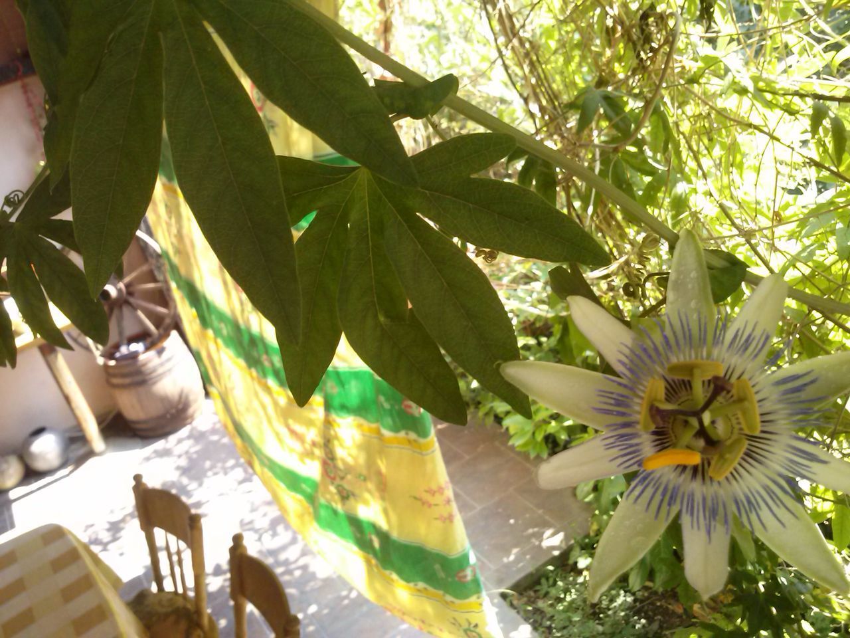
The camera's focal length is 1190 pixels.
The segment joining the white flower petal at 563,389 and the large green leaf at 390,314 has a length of 6.8 centimeters.
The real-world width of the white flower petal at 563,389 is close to 1.2 centimeters.
